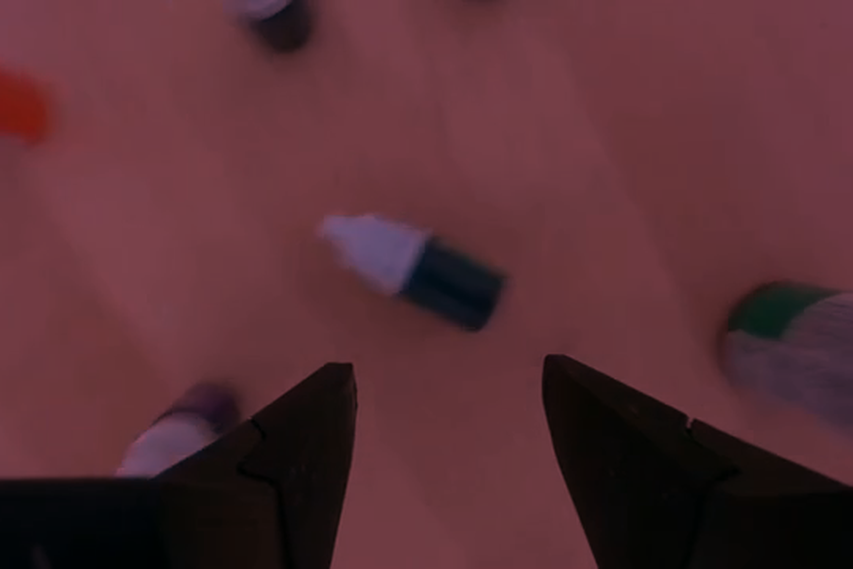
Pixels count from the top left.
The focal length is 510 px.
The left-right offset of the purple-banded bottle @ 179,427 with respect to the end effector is 67 mm to the left.
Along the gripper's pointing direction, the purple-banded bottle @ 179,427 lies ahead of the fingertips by 10 mm.
